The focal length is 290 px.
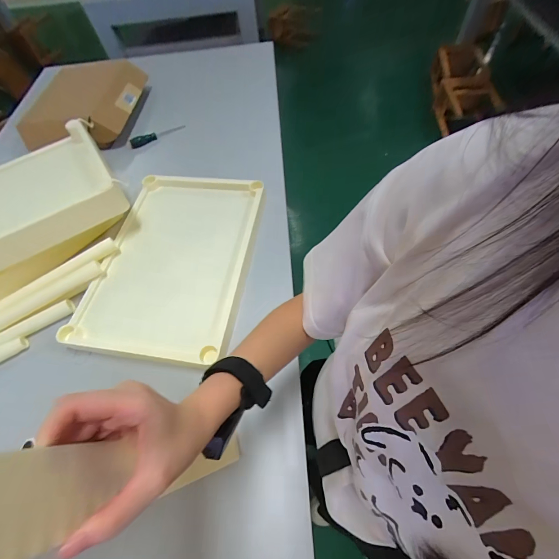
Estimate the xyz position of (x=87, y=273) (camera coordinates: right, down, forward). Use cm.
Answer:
(-42.2, -1.2, 63.9)

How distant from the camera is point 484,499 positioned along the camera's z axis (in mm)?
154

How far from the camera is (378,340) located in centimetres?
21.3

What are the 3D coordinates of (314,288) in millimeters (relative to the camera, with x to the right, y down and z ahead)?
(40, 10, 329)

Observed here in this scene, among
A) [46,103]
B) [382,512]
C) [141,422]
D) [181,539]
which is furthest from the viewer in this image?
[46,103]

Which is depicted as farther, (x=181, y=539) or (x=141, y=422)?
(x=181, y=539)

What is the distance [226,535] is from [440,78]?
114.06 inches

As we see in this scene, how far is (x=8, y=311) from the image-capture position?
2.014 ft

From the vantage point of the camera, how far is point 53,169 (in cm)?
78.4

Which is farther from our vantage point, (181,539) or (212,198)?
(212,198)

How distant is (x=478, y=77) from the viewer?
2.121 m

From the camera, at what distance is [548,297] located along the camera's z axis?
0.126 meters

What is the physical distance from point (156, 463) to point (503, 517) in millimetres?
189

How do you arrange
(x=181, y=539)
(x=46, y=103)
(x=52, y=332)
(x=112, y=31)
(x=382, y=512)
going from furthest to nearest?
(x=112, y=31), (x=46, y=103), (x=52, y=332), (x=181, y=539), (x=382, y=512)

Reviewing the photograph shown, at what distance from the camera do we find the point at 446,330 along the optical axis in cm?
16.1

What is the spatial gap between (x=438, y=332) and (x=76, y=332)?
65.2 cm

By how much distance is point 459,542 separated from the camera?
16.7 cm

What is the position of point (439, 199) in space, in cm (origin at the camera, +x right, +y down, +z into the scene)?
(9.4, -4.7, 17.1)

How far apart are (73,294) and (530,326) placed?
29.96 inches

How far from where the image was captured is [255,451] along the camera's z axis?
52.0 centimetres

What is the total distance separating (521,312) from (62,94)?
1381 millimetres

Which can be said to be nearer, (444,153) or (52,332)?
(444,153)

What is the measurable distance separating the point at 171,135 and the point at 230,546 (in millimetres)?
1066
